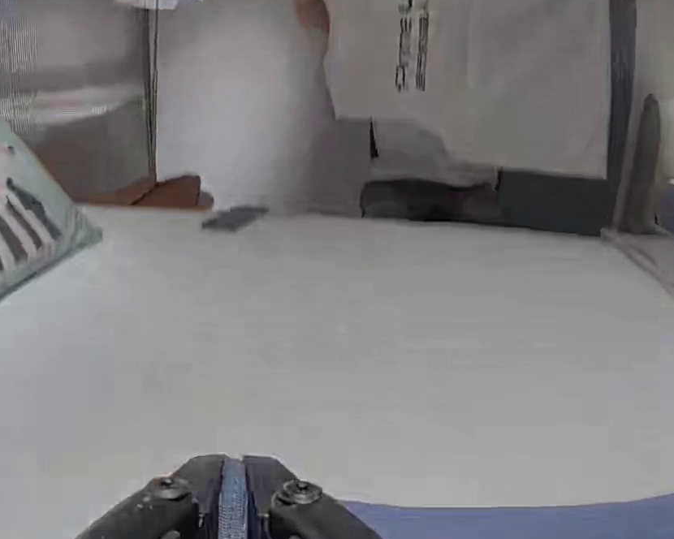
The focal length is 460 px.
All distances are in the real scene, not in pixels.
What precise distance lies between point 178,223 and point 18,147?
36.2cm

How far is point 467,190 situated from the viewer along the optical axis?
4.148ft

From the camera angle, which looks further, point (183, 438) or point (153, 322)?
point (153, 322)

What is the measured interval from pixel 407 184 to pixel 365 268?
581 millimetres

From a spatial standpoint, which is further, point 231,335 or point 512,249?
point 512,249

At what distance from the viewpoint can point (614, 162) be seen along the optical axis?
2478 millimetres

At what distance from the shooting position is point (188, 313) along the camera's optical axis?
58.6 centimetres

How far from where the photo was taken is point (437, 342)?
22.23 inches

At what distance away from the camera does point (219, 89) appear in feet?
7.383

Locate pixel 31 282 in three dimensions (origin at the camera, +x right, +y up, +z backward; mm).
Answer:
(-483, -21, -623)

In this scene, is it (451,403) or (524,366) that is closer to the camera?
(451,403)

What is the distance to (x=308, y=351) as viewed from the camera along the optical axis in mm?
528

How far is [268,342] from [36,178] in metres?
0.538

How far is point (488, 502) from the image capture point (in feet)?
1.118

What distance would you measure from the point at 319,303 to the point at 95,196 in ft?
5.110

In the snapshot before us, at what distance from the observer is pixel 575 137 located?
35.15 inches

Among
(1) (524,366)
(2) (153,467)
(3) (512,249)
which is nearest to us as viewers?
(2) (153,467)

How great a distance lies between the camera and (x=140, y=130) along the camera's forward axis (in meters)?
2.161

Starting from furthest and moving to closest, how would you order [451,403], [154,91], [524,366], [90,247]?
[154,91], [90,247], [524,366], [451,403]

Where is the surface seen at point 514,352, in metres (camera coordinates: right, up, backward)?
(0.223, -0.101, -0.549)

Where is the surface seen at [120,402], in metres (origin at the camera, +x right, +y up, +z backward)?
(-0.211, -0.134, -0.410)

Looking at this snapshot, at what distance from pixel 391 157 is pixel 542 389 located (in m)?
0.916

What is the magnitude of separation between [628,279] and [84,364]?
0.915 m
